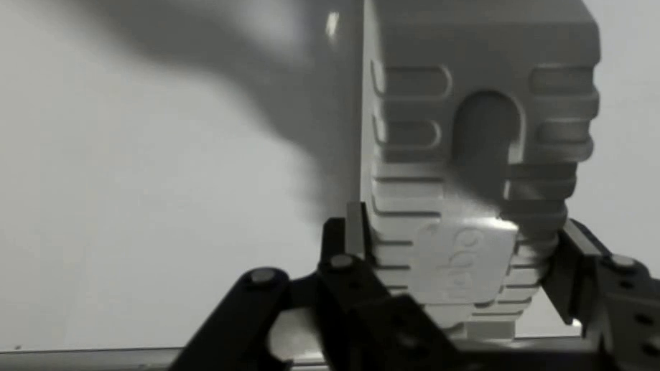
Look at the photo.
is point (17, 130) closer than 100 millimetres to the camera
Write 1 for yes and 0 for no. 0
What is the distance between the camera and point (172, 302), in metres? Maybe 0.302 metres.
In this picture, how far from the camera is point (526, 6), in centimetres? That's 12.7 centimetres.
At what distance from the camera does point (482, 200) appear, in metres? 0.140 metres from the camera.
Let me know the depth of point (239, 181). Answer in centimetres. Around 22.6 centimetres.
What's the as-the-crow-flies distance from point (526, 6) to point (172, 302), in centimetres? 24.7 centimetres or so.
